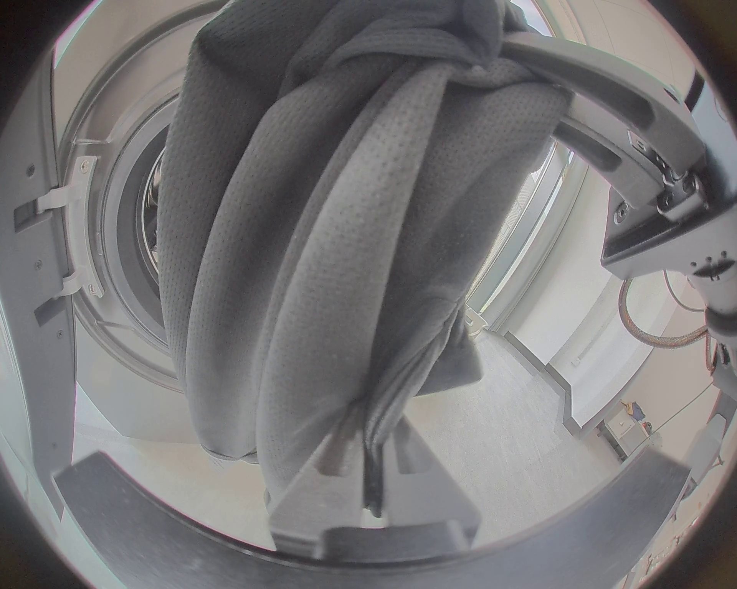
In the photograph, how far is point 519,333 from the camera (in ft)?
6.17

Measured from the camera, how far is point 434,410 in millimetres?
726

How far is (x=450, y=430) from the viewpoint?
2.152 ft

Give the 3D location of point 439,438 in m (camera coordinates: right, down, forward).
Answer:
(0.263, 0.528, 0.605)

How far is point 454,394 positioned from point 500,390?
0.48 metres

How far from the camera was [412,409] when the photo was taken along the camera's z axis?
2.261 ft

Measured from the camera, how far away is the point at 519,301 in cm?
185.2

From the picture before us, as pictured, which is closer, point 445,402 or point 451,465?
point 451,465

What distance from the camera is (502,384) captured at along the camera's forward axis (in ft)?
3.71

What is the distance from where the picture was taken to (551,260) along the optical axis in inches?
61.03

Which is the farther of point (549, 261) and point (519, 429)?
point (549, 261)

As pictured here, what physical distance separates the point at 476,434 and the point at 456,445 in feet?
0.52

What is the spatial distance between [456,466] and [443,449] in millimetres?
78

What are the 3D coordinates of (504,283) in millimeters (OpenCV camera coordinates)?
(1384, -103, 1771)

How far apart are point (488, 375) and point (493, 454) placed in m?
0.63

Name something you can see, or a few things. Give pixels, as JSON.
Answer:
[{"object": "garment", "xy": [323, 229]}]

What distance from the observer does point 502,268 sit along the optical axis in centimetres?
166.5
